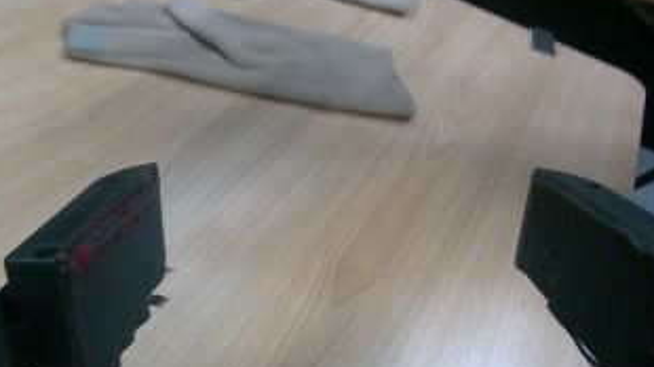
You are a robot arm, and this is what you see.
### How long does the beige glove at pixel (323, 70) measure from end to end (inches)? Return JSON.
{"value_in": 9.4}

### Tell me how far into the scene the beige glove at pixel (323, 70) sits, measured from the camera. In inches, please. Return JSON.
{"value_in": 12.9}

